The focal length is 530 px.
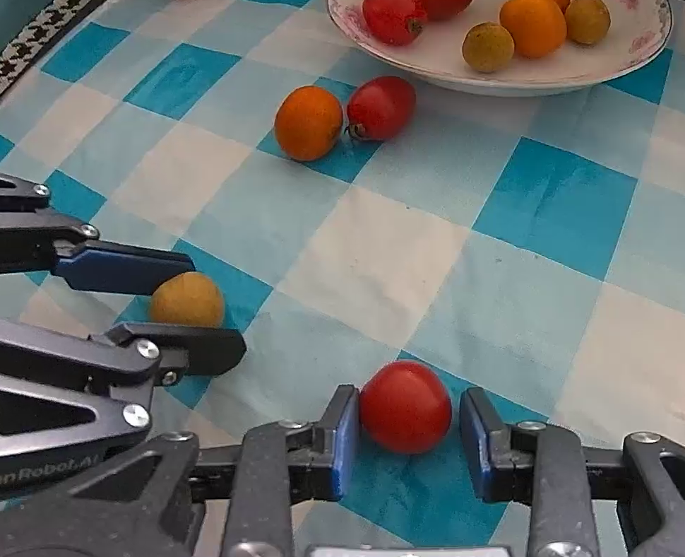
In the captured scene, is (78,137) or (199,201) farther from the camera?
(78,137)

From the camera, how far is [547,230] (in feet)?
0.642

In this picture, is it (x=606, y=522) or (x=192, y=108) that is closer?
(x=606, y=522)

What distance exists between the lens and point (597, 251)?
0.613ft

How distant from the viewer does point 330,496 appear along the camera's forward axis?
9.8 centimetres

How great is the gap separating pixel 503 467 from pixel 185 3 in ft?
1.227

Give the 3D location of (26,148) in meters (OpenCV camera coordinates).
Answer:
(-0.205, -0.081, 0.286)

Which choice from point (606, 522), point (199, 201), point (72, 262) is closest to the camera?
point (606, 522)

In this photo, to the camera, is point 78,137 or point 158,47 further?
point 158,47

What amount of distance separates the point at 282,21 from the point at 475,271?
0.701 feet

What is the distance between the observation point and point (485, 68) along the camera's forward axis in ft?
0.754

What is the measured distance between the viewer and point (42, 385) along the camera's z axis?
0.355ft

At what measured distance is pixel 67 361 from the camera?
121 millimetres

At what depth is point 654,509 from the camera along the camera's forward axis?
0.060m

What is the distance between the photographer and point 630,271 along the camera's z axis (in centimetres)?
17.9

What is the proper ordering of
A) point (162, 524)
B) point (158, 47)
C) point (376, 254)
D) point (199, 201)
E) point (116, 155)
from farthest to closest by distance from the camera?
point (158, 47), point (116, 155), point (199, 201), point (376, 254), point (162, 524)

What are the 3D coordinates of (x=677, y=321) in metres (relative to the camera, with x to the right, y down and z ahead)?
(0.123, 0.016, 0.165)

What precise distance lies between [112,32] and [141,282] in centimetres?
25.7

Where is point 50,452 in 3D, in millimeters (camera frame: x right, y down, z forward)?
(-64, 37, 97)

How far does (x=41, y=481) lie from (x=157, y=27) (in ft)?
1.070

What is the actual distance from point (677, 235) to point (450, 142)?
108 millimetres

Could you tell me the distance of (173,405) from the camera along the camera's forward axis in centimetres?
18.8

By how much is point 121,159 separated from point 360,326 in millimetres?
167
